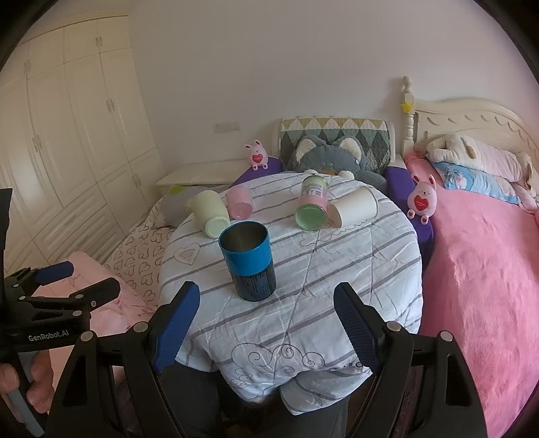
**Question:** If someone pokes the right side of the white cup at (358, 206) from the camera's perspective, does it slide closer or farther with respect to the blue cup at (244, 242)?
**Answer:** Closer

**Question:** From the camera's view, the space between the white cup at (358, 206) and the blue cup at (244, 242) lies on which side of the blue cup at (244, 242), right or left?
**Answer:** Right

